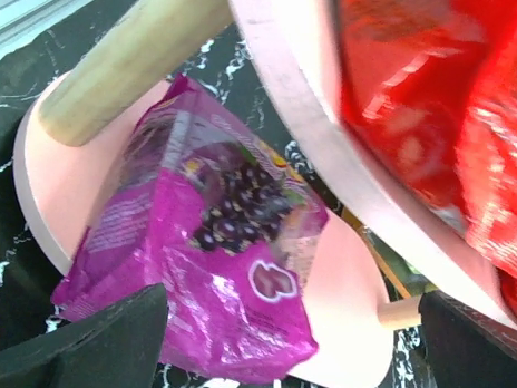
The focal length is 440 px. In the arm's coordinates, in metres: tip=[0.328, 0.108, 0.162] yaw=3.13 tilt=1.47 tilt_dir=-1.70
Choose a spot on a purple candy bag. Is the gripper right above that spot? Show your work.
Purple candy bag: pixel (208, 216)
Spot straight below the gripper: (72, 372)
Error right in the image ≈ 0.005 m
Error up in the image ≈ 0.064 m
Image right, in the arm's axes = (cos(yaw), sin(yaw)) = (cos(3.13), sin(3.13)) = (-1.000, 0.012)
Image up, in the arm's axes = (-sin(yaw), cos(yaw)) = (-0.012, -1.000)
Move = error right * image right + error up * image up = 0.005 * (-1.000, 0.012) + 0.064 * (-0.012, -1.000) = (-0.006, -0.064) m
Target = tip + move = (0.328, 0.108) + (-0.006, -0.064) = (0.322, 0.044) m
Distance to move = sqrt((-0.006)^2 + (-0.064)^2) = 0.064 m
Lined up (within 0.02 m)? 0.064 >= 0.02, so no
